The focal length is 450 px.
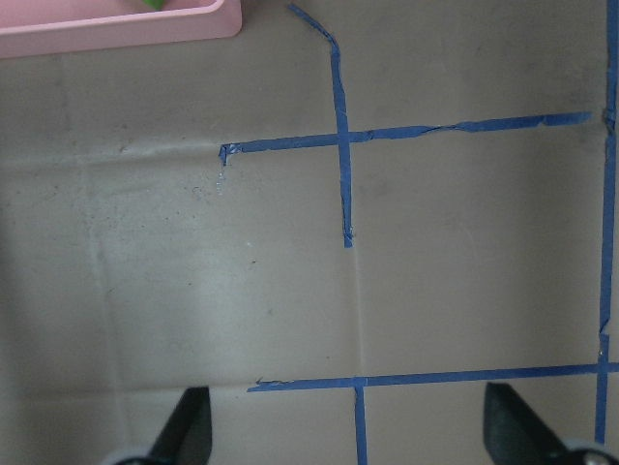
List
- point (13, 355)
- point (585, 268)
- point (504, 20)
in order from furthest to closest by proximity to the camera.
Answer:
1. point (13, 355)
2. point (585, 268)
3. point (504, 20)

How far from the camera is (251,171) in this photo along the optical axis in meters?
0.422

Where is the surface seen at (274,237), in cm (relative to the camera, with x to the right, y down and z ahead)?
(-3.6, 0.5, 43.3)

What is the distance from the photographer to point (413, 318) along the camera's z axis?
44.0 cm

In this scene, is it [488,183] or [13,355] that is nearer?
[488,183]

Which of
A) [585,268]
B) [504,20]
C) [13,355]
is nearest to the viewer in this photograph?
[504,20]

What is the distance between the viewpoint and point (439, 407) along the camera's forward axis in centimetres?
45.6

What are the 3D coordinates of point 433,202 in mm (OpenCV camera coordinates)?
(114, -28, 420)

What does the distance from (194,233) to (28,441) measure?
0.993ft

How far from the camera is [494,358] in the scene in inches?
17.49

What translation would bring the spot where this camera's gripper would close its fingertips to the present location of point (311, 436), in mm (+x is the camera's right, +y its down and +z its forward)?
(-11, 154, 308)

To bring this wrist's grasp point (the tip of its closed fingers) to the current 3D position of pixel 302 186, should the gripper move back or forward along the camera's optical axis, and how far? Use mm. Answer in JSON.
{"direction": "forward", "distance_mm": 262}

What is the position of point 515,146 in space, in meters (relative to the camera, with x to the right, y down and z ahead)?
(0.184, -0.078, 0.407)

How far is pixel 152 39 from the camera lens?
0.374 metres

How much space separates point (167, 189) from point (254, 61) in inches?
5.66

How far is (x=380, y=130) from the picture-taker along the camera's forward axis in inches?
16.15

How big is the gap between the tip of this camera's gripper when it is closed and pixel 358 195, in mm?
279

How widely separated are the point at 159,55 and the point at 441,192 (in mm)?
286

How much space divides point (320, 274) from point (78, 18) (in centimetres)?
32.0

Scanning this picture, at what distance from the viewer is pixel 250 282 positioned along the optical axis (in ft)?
1.449

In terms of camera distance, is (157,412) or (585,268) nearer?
(585,268)

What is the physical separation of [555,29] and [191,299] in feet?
1.360

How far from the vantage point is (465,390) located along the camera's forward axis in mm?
451

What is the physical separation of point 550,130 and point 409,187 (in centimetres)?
13.4

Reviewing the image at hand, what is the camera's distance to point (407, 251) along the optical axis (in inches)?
16.89

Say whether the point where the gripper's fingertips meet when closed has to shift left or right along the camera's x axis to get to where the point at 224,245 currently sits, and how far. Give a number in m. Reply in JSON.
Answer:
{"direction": "left", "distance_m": 0.096}

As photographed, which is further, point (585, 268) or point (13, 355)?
point (13, 355)
